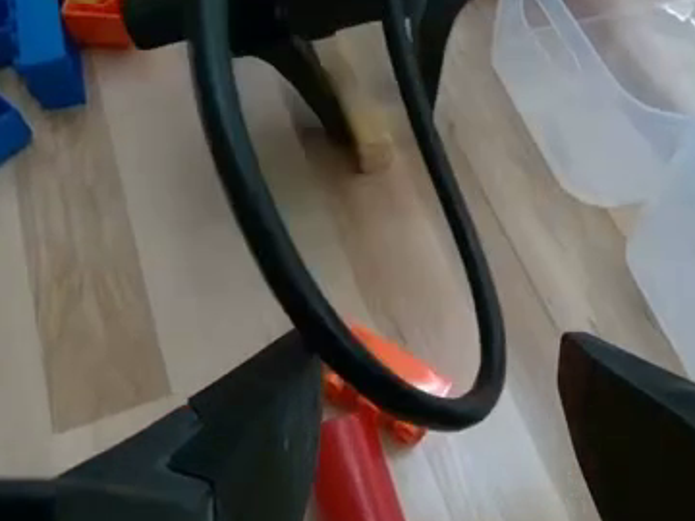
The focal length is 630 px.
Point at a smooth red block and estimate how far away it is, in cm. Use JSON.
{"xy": [350, 435], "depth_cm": 22.6}
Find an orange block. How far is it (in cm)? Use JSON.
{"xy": [93, 20], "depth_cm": 32.4}
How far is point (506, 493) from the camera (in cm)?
24.7
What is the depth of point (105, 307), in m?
0.269
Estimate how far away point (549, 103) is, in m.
0.328
